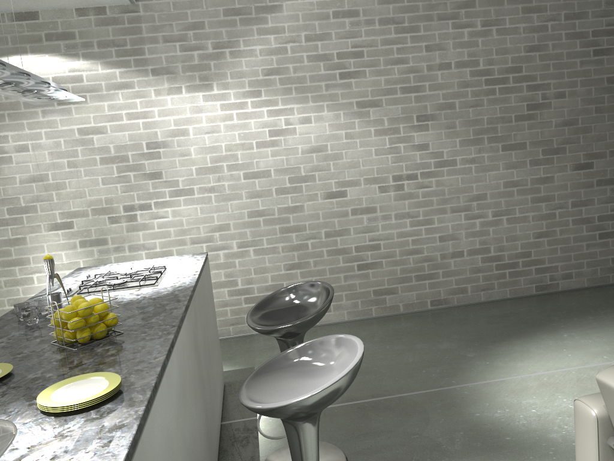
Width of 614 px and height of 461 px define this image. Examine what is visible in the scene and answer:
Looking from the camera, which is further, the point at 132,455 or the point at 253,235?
the point at 253,235

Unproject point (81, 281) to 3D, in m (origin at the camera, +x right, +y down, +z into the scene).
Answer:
(-1.36, 0.30, 3.20)

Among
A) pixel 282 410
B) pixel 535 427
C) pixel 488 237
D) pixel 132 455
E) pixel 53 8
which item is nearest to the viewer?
pixel 132 455

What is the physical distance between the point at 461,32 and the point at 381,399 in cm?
334

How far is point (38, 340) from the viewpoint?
2067mm

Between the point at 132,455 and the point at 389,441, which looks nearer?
the point at 132,455

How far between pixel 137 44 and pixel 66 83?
0.68 m

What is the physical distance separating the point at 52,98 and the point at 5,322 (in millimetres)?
1270

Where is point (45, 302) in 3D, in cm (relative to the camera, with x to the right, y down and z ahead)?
(-122, 34, 247)

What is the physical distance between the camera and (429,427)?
300 cm

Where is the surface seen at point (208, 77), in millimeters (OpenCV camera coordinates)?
(-855, -1329, 4612)

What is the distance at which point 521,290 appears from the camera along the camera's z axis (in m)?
5.21

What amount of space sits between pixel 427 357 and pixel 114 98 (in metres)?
3.33

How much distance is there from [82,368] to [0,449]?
19.2 inches

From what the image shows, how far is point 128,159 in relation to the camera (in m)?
4.62

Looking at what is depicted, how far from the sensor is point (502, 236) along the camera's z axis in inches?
201

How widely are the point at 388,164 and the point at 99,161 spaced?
256 centimetres

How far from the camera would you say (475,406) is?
125 inches

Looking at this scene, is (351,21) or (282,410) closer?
(282,410)

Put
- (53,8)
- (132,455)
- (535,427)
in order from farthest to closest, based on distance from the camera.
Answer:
1. (53,8)
2. (535,427)
3. (132,455)

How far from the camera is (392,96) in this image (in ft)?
15.8

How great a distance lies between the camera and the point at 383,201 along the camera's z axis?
493cm

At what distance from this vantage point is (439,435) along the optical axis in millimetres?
2906
